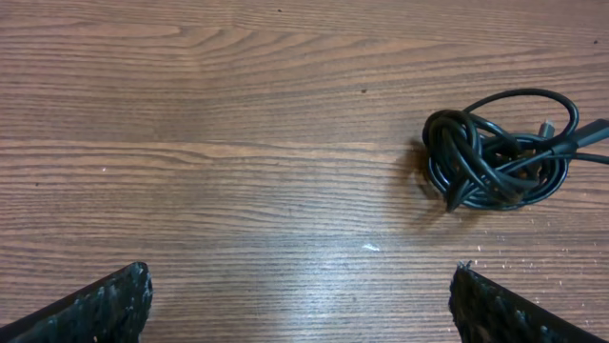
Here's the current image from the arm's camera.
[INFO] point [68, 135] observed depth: 23 cm
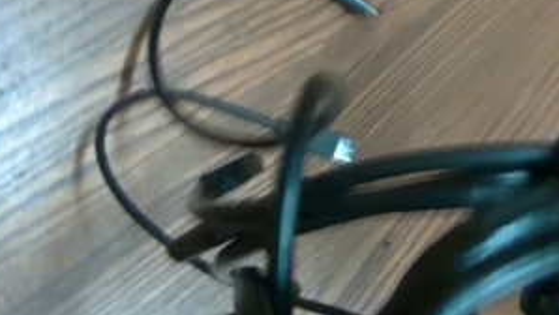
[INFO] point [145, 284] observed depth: 30 cm
